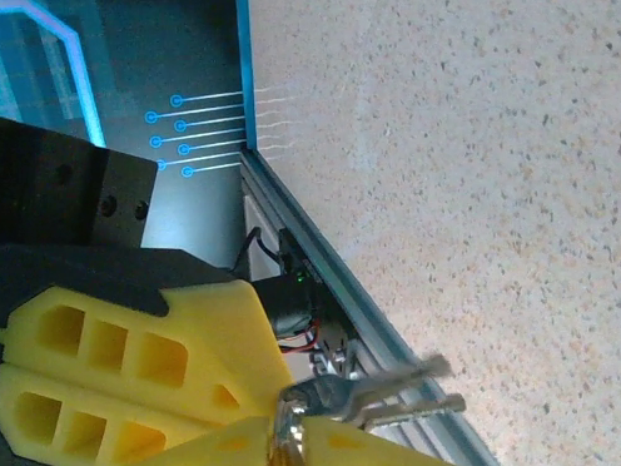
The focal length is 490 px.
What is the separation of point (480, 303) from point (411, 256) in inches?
2.72

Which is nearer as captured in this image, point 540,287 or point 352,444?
point 352,444

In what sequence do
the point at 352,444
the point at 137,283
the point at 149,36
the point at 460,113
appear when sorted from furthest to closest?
the point at 149,36, the point at 460,113, the point at 137,283, the point at 352,444

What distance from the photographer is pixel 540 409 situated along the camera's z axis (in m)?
0.238

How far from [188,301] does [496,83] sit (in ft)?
0.607

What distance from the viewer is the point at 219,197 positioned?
800mm

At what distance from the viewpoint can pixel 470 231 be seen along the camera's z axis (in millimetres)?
264

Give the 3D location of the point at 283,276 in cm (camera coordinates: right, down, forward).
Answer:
(-2.9, 4.7, 52.4)

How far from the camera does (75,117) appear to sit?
0.656 meters

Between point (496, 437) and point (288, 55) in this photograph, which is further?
point (288, 55)

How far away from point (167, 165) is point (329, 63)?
1.381 ft

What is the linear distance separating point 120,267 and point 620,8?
0.175 meters

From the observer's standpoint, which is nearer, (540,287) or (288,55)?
(540,287)

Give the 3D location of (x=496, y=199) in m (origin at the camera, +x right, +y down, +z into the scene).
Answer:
(0.089, -0.016, 0.241)

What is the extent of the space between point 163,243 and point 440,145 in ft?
2.036

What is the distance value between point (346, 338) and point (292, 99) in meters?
0.238

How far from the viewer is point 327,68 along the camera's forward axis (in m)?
0.398

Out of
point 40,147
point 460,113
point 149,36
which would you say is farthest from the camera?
point 149,36

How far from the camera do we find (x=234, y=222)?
83.6 centimetres

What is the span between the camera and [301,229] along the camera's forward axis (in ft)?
1.782

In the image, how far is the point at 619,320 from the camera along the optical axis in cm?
18.9

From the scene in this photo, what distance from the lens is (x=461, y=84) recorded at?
0.819 ft

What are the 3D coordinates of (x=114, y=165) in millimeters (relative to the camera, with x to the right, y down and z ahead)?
(-58, -20, 143)
